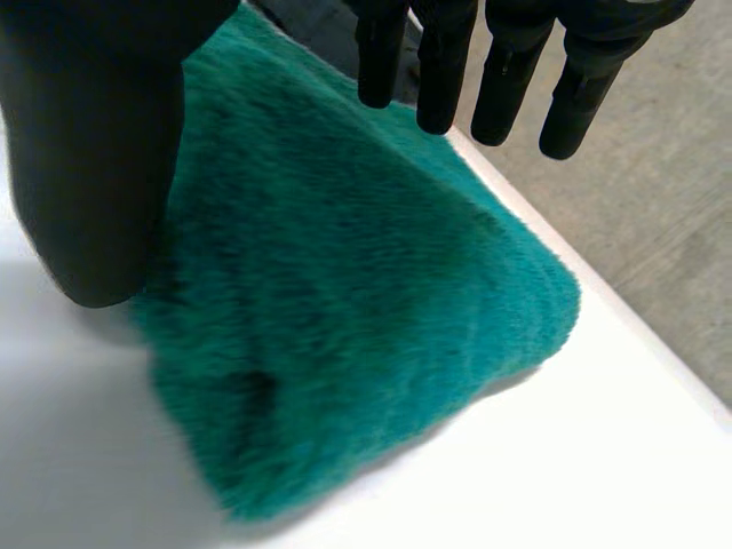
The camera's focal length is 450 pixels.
(1) Relative to the camera, is pixel (708, 172) nearer than pixel (464, 483)? Return JSON.
Solution: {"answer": false}
(2) is pixel (657, 221) more distant from the lens than pixel (336, 40)
Return JSON.
Solution: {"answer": true}
(3) Could you work out the distance between pixel (657, 221) and pixel (456, 491) in meters? Return JSON.
Solution: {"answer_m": 0.611}
(4) Find the distance between pixel (586, 153) and the camera. (in meters) Return JSON.
Solution: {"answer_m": 0.677}
